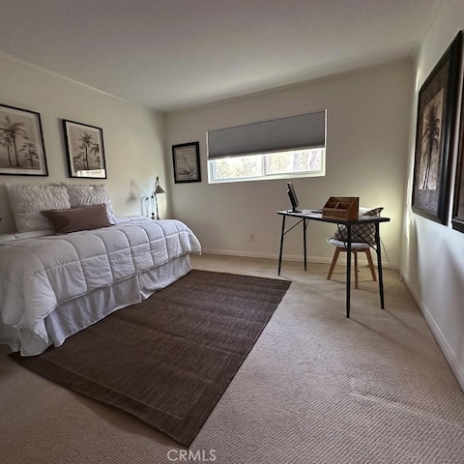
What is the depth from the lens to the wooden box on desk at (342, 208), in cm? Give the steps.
Opposite edges: (321, 209), (359, 210)
True size parallel to the image plane ≈ 30.8 cm
Size in the image = √((359 − 321)² + (210 − 209)²) = 38 px
Focal length ≈ 250 px
Distance from the camera = focal length × true size / size in the image = 250 × 30.8 / 38 = 202.6 cm
